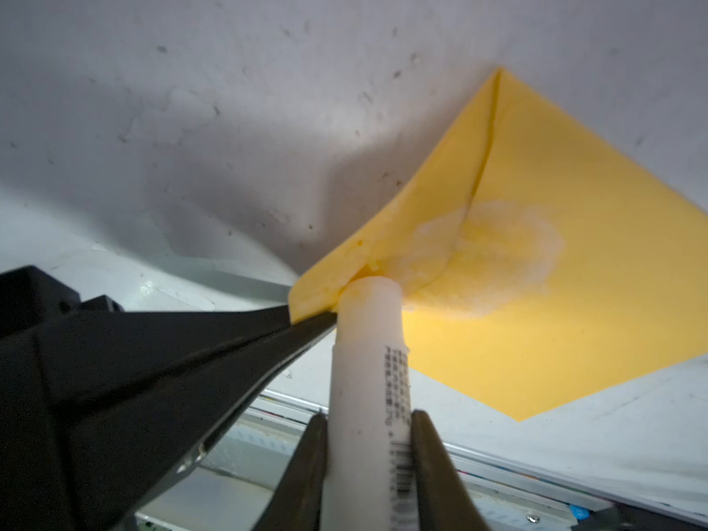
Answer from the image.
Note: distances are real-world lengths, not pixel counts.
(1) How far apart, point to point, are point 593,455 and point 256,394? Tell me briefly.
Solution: About 0.182 metres apart.
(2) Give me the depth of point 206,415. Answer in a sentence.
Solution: It's 0.082 metres away.
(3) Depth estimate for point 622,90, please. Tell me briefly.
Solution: 0.058 metres, roughly.
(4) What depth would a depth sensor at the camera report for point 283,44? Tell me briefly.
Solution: Approximately 0.069 metres.
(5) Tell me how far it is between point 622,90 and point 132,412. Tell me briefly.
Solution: 0.129 metres or so.
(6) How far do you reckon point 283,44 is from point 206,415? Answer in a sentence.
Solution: The distance is about 0.089 metres.
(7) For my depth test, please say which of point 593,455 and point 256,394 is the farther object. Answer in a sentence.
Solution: The more distant is point 593,455.
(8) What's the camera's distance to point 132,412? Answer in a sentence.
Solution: It's roughly 0.075 metres from the lens.
